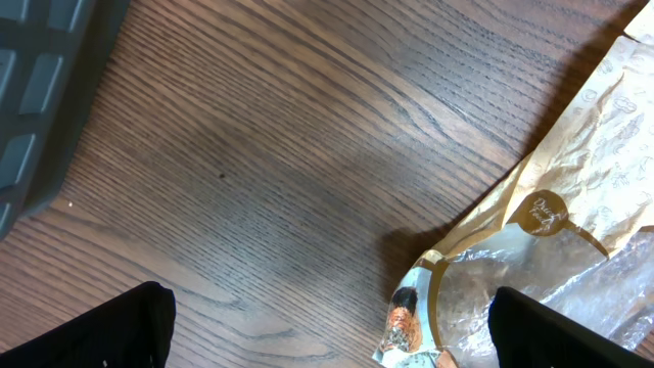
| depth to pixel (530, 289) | 18 cm. |
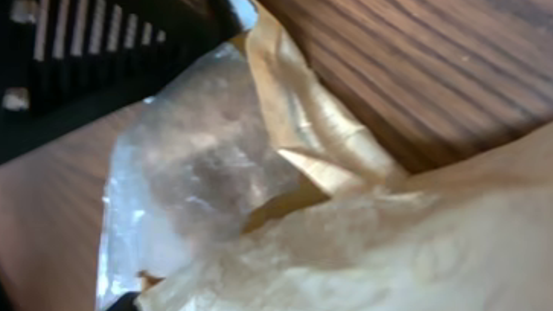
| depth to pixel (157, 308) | 9 cm. |
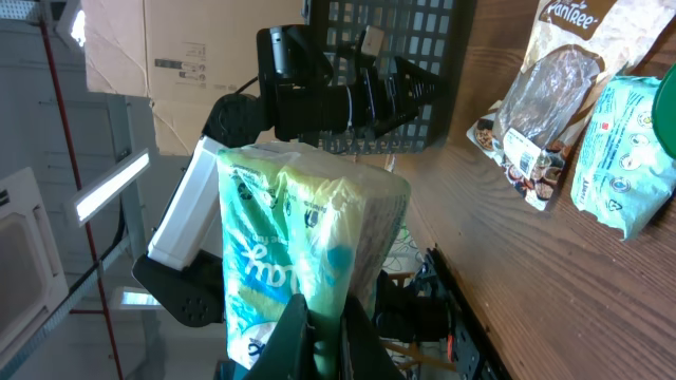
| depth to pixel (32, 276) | 235 cm. |
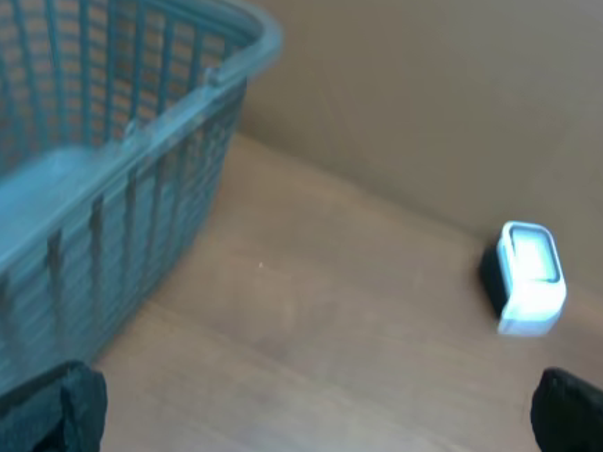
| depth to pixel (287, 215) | 67 cm. |
